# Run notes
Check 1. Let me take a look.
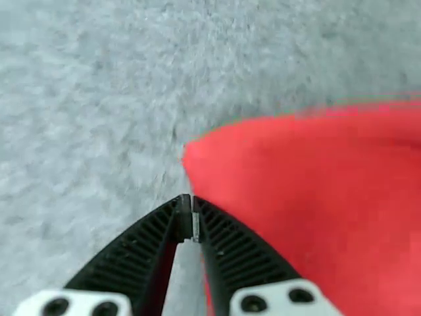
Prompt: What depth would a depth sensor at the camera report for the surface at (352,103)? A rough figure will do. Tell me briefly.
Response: Roughly 17 centimetres from the viewpoint.

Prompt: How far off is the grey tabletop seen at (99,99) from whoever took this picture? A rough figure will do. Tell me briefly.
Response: Close to 16 centimetres.

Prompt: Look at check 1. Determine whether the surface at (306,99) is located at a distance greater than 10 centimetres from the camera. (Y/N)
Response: Y

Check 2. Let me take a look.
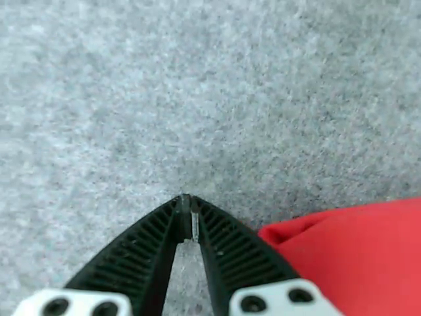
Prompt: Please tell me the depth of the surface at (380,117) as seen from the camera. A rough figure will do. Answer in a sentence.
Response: Its depth is about 12 centimetres.

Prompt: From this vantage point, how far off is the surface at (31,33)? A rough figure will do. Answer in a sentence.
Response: The camera is 11 centimetres from the surface at (31,33).

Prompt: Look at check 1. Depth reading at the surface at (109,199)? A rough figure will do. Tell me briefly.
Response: Maybe 17 centimetres.

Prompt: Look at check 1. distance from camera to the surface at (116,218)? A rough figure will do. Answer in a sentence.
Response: The depth is 17 centimetres.

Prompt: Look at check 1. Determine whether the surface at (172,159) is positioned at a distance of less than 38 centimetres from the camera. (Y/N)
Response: Y

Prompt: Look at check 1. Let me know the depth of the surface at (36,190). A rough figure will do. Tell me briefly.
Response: Depth: 17 centimetres.

